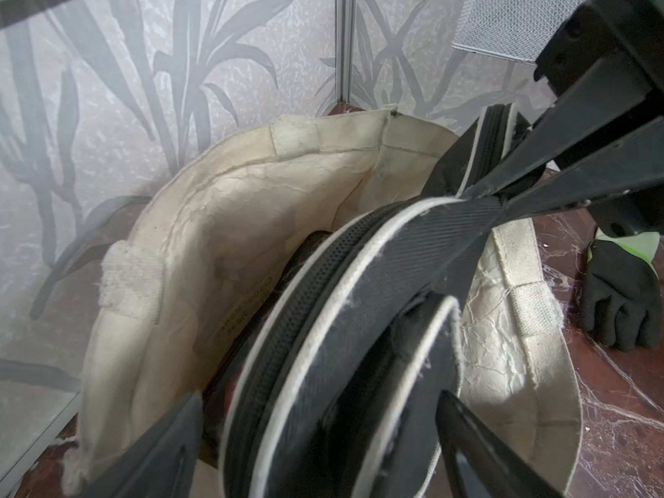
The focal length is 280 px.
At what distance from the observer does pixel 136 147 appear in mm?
354

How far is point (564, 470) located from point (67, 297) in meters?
0.524

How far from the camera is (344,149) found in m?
0.260

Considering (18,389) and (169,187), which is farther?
(18,389)

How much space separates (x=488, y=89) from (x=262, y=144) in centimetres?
60.7

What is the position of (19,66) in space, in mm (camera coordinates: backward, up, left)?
(-234, 153, 280)

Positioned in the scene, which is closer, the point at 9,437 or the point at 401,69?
the point at 9,437

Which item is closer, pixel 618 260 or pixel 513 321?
pixel 513 321

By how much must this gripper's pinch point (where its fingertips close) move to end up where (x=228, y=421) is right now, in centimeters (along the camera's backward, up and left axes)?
(2.2, 0.7, 2.3)

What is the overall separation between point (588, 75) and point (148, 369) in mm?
254

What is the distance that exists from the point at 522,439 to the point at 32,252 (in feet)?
1.660

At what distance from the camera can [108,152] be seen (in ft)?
1.066

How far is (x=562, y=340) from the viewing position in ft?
0.753

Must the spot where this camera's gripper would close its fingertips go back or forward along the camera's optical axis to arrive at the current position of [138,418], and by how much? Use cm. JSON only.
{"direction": "forward", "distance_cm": 6.1}

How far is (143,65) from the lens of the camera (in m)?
0.325

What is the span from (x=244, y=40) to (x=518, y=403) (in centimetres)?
56.3

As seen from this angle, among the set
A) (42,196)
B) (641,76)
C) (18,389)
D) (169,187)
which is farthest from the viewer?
(18,389)

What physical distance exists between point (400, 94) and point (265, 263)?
0.595 meters

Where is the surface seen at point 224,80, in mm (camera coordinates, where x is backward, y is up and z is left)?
(-436, 253, 173)

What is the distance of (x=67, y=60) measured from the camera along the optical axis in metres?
0.261

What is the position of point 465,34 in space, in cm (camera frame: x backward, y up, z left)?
(-49.1, 34.6, -22.8)

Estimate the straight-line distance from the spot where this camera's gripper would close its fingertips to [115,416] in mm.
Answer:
126

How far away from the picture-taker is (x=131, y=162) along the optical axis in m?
0.355

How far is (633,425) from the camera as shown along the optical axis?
0.382 meters

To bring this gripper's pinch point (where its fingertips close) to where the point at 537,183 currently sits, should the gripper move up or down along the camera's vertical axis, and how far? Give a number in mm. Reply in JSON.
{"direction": "up", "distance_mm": 78}

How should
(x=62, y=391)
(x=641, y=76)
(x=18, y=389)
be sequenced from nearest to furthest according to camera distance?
1. (x=641, y=76)
2. (x=18, y=389)
3. (x=62, y=391)

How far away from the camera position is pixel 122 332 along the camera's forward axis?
14.8 cm
